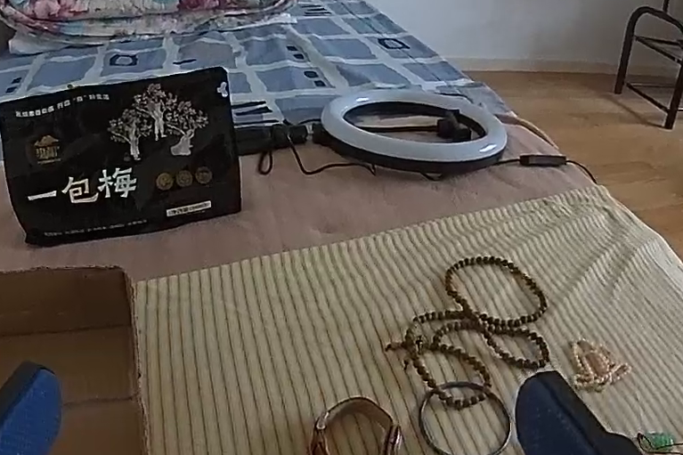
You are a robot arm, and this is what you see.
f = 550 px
1. Scanned at equal distance, which of the black snack bag at (x=129, y=158) or the brown watch would fill more pixels of a time-of-flight sensor's image?
A) the black snack bag
B) the brown watch
A
2. Suppose the planner flips the frame vertically. Which side, right or left, holds the black snack bag at (x=129, y=158)?
A) right
B) left
B
3. If an opening were sized for the black snack bag at (x=129, y=158) but the brown watch needed to pass through, would it be too narrow or too wide?
A) too narrow
B) too wide
B
